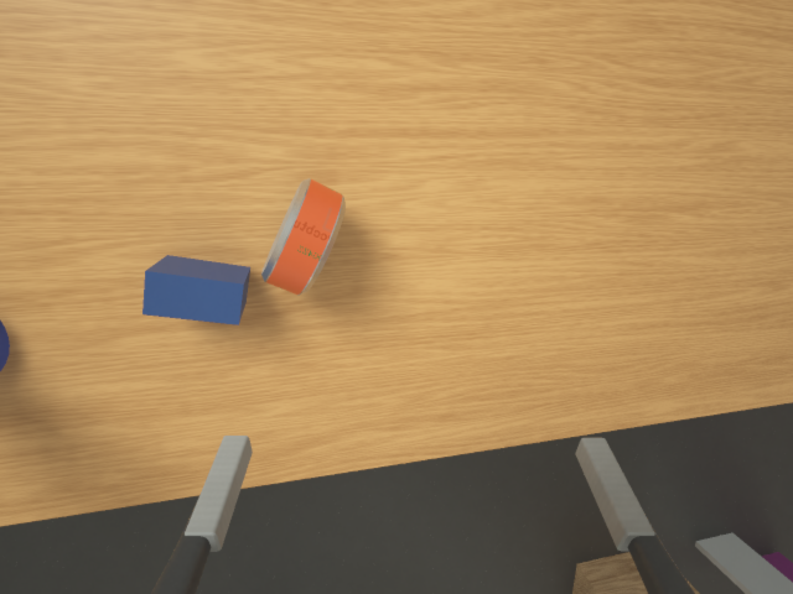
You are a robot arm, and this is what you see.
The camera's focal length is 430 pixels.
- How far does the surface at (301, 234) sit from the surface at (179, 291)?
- 101 millimeters.
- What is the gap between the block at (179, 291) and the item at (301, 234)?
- 13 millimeters.
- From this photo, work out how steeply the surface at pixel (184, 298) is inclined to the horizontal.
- 0°.
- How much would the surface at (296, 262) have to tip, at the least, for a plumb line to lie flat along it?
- 73°.
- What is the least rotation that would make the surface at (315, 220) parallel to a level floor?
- 26°.
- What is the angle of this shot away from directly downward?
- 21°.
